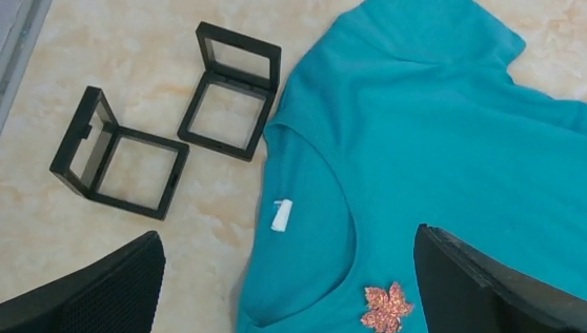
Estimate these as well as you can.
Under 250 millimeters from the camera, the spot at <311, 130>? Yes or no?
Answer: No
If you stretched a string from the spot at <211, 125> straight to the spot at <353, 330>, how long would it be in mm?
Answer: Roughly 215 millimeters
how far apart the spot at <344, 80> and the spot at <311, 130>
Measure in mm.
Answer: Roughly 58 millimeters
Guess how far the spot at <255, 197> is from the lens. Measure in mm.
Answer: Roughly 395 millimeters
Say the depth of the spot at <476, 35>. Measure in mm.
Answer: Roughly 463 millimeters
